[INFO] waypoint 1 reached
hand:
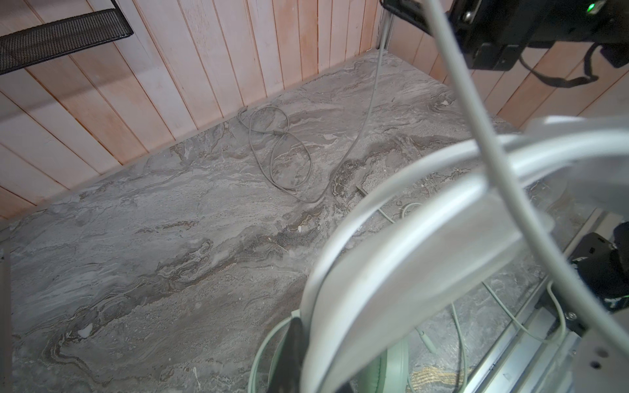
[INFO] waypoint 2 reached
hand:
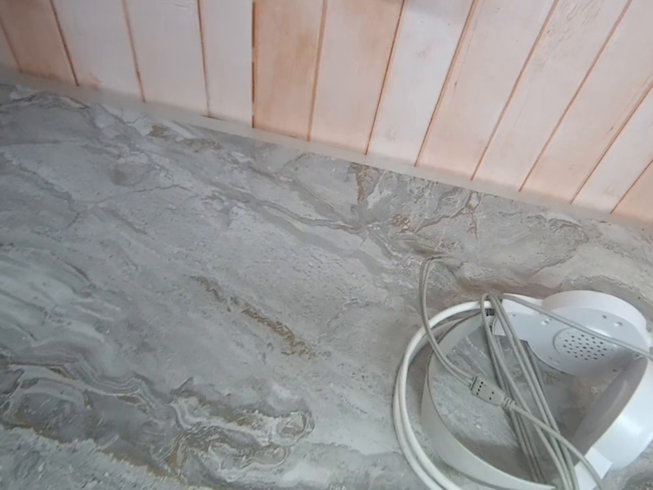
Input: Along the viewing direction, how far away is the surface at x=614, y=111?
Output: 485 millimeters
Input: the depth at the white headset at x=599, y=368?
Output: 365 millimeters
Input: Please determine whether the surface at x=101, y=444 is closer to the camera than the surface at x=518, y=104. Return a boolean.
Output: true
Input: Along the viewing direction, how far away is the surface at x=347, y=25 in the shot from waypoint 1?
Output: 702 millimeters
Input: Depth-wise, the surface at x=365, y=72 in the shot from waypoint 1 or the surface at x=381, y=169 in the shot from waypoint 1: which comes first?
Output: the surface at x=381, y=169 in the shot from waypoint 1
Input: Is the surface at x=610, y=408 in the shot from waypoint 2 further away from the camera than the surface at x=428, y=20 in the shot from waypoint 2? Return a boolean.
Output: false
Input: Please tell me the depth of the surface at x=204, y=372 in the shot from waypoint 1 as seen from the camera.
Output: 332 millimeters
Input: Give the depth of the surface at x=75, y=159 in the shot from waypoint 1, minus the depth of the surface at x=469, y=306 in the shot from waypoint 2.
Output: 120 millimeters
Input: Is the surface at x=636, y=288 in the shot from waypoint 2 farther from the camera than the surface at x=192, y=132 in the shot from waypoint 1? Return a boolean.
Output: false
